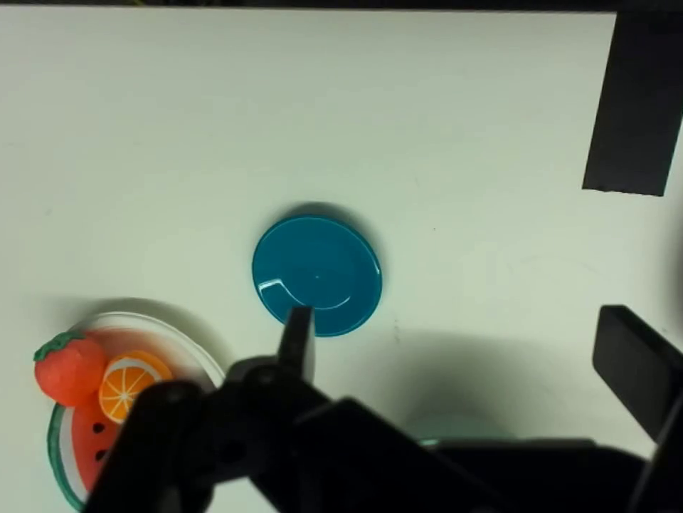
**Question:** Is the surface at (674, 197) nearer to the camera than the surface at (47, 483), or the other way round?
**Answer:** surface at (674, 197)

**Question:** Checking: how far is the surface at (151, 402) from the surface at (414, 104) in centimeters? Just the number.
**Answer:** 28.6

**Question:** Which is closer: the surface at (419, 194), the surface at (163, 368)?
**Answer:** surface at (419, 194)

**Question:** Which sits closer to the camera, the surface at (336, 273) or the surface at (151, 402), in this frame?
**Answer:** surface at (151, 402)

**Question:** How far from the camera would you say the surface at (414, 104) is in centimeters? Just the number.
**Answer:** 34.5

